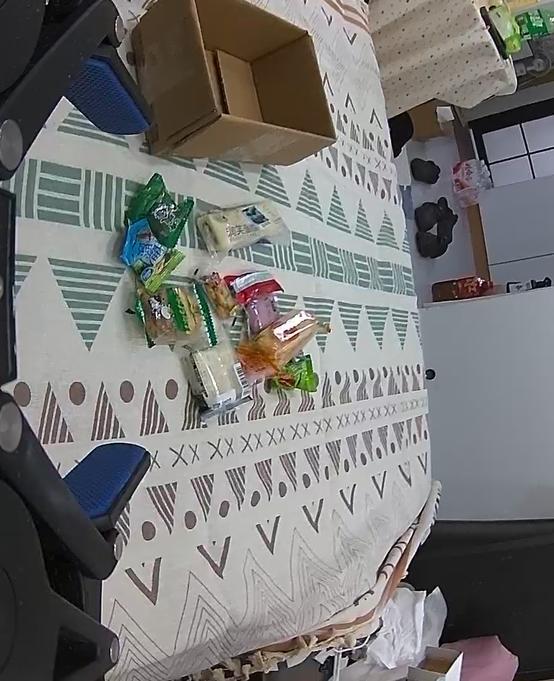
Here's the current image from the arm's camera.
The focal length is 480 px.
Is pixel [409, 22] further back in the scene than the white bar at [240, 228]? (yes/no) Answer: yes
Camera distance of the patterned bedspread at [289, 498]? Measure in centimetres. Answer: roughly 54.1 cm
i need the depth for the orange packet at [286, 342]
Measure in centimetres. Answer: roughly 49.8 cm
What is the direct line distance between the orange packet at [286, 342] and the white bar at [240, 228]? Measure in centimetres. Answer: roughly 12.6 cm
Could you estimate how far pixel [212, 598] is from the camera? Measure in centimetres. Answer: roughly 41.6 cm
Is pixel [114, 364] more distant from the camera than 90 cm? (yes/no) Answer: no
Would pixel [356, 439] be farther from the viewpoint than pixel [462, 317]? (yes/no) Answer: no
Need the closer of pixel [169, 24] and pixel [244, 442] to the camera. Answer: pixel [169, 24]
